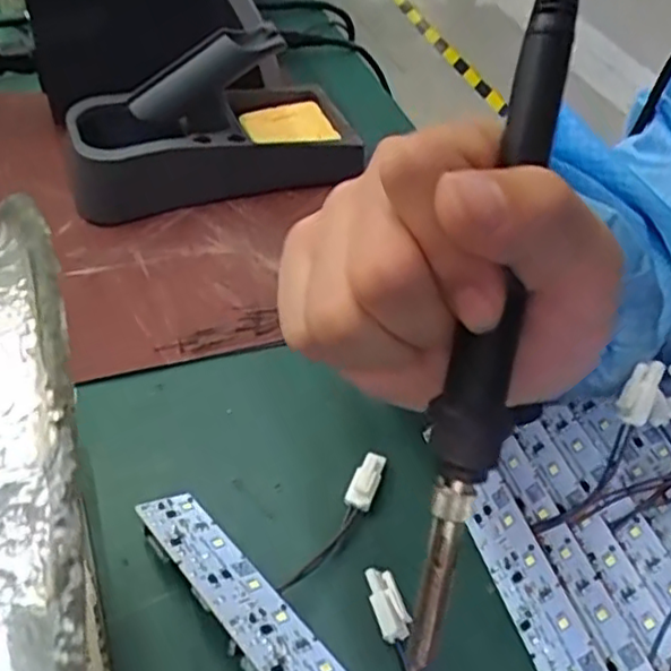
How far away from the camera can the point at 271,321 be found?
36.9 cm

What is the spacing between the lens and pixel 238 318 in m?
0.368

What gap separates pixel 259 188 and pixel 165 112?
6.9 cm

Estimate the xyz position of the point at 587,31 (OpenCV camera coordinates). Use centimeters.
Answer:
(82.1, -99.1, 235.8)

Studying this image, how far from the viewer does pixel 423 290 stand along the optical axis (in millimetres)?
180

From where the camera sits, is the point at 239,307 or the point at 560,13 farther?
the point at 239,307

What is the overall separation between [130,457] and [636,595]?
201 mm

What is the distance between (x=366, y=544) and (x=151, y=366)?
13.3cm

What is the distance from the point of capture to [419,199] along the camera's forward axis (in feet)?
0.559

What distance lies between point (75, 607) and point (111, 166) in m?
0.333

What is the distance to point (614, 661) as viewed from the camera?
0.250m

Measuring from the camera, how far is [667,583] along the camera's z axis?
26.9 cm

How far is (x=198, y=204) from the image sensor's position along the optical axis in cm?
42.7

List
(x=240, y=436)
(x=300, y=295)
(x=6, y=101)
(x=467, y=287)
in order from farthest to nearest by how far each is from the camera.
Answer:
(x=6, y=101), (x=240, y=436), (x=300, y=295), (x=467, y=287)

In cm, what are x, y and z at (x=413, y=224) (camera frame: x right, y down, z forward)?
(1.9, -2.7, 17.5)

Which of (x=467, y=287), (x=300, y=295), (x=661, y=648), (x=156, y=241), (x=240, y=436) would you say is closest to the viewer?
(x=467, y=287)

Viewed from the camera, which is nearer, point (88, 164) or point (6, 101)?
point (88, 164)

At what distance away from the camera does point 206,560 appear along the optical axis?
26.4cm

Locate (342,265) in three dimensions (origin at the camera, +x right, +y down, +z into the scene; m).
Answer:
(0.002, -0.018, 0.192)

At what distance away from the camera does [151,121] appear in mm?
406

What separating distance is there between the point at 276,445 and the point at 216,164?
0.576ft

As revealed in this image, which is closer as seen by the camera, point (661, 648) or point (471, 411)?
point (471, 411)

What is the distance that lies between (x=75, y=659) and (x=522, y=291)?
13.7cm
